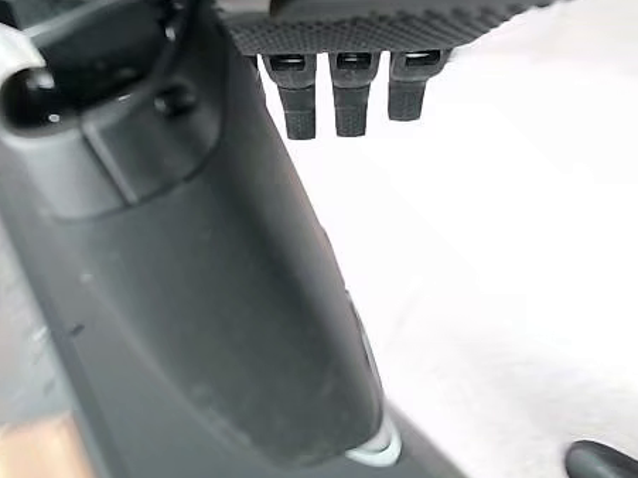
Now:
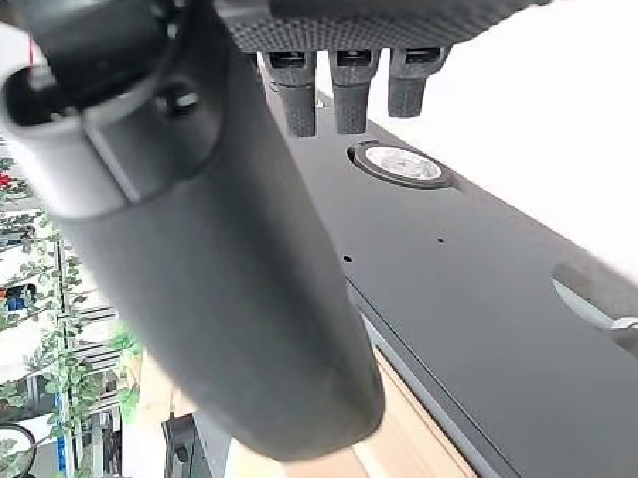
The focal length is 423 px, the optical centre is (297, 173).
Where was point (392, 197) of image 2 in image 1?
hidden
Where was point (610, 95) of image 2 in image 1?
[328, 214]
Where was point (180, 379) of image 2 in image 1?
on the gripper
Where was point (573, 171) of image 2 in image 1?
hidden
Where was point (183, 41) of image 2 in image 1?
on the gripper
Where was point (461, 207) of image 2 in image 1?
hidden
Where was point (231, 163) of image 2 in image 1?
on the gripper
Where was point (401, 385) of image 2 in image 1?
[75, 459]
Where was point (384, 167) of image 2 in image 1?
hidden
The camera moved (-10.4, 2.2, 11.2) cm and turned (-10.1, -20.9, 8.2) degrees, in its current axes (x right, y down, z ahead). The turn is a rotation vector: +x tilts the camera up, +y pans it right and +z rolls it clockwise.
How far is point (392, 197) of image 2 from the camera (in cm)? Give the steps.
Match in image 1: hidden, so can't triangulate
Depth: about 66.2 cm
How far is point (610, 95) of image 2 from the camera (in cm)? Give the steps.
Match in image 1: (328, 214)
Lens distortion: small
Without the rotation = (328, 214) rotated by (10.1, 20.9, -8.2) degrees = (496, 122)
Disparity in x = 496 - 610 = -114 px
Pixels from centre = 496 - 297 = 199 px
Depth = (focal length * move right - pixels from centre * move ahead) / disparity = (423 * (-10.4) - 199 * 11.2) / (-114) = (-4399.2 - 2228.8) / (-114) = -6628 / (-114) = 58.1 cm
